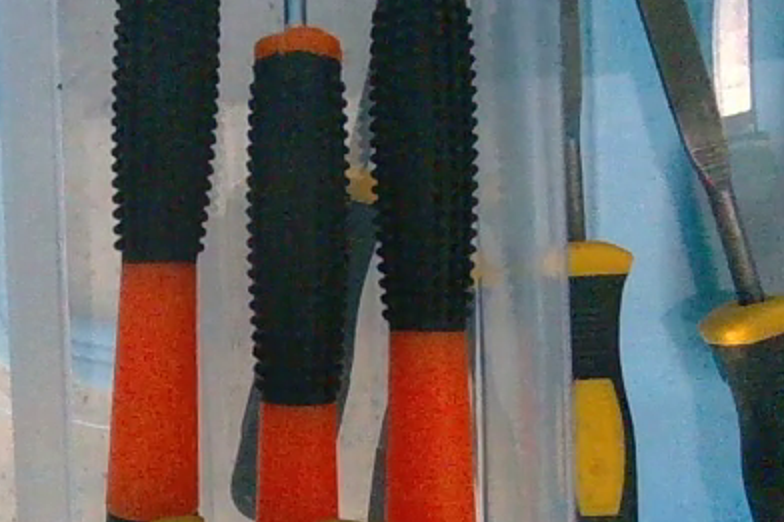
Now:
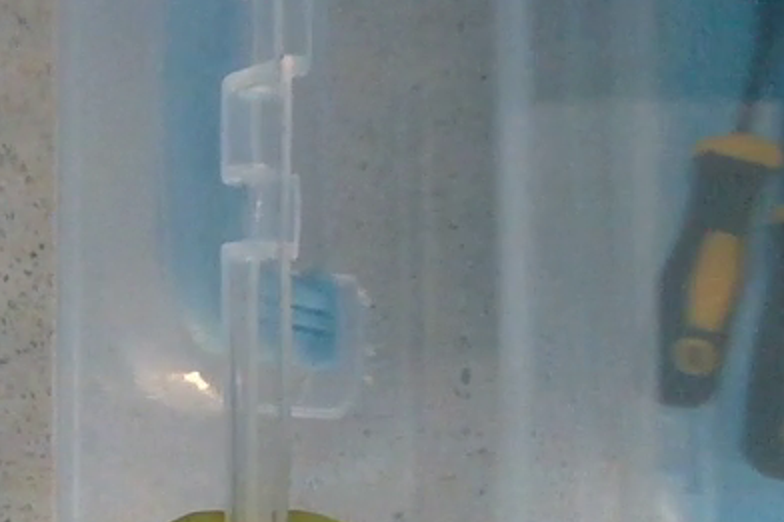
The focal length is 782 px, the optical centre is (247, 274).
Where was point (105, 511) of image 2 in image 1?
out of view
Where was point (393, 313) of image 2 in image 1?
out of view
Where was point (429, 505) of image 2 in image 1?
out of view
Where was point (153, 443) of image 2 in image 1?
out of view
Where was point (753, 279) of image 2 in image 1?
out of view
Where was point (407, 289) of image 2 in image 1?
out of view
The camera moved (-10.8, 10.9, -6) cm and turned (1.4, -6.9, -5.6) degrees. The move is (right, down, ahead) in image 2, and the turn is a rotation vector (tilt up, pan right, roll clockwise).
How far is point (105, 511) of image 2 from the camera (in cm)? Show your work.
Same point in image 1: out of view, so can't triangulate
Estimated depth ≈ 30.1 cm
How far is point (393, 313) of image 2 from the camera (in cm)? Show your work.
Same point in image 1: out of view, so can't triangulate
Estimated depth ≈ 28.4 cm
